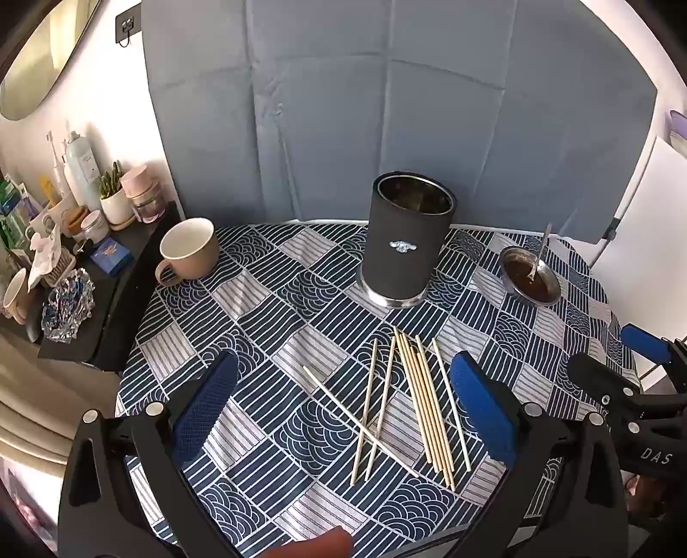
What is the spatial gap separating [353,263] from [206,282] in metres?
0.249

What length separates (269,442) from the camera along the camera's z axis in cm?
25.1

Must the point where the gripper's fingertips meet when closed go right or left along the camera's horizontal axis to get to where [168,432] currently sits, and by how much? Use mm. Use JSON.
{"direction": "left", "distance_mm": 53}

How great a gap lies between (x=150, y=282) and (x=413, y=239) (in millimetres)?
418

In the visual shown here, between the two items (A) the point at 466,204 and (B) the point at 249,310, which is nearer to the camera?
(B) the point at 249,310

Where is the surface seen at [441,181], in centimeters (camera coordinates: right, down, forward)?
(18.4, -18.2, 44.1)

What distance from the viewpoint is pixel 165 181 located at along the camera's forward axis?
399 mm

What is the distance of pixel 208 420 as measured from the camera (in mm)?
77

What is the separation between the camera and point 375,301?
0.393 meters

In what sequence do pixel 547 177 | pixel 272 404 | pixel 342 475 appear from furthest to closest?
pixel 547 177 → pixel 272 404 → pixel 342 475

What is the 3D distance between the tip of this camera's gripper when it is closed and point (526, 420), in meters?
0.093

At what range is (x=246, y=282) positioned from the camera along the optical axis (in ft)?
1.309

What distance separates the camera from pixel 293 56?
26.9cm

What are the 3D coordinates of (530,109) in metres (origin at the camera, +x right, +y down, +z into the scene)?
(0.337, -0.305, 0.306)

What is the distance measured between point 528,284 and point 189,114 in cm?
66.8

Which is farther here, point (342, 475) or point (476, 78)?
point (476, 78)

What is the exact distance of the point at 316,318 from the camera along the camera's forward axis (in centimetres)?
36.8

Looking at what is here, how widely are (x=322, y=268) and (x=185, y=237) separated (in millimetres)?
244

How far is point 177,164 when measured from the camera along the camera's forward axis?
1.245ft

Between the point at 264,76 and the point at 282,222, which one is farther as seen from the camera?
the point at 282,222

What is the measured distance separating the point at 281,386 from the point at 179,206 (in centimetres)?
40.7

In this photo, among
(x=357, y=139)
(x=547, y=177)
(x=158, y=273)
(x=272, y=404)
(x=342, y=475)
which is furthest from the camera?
(x=547, y=177)

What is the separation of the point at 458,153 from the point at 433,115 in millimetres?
86

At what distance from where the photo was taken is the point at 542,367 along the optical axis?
0.316 m

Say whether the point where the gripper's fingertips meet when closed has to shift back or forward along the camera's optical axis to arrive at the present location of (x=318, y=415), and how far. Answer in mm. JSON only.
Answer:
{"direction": "forward", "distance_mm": 147}

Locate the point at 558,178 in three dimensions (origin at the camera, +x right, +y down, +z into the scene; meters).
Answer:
(0.485, -0.226, 0.410)

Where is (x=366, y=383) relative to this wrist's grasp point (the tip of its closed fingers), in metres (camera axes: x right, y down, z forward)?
(0.030, 0.094, 0.177)
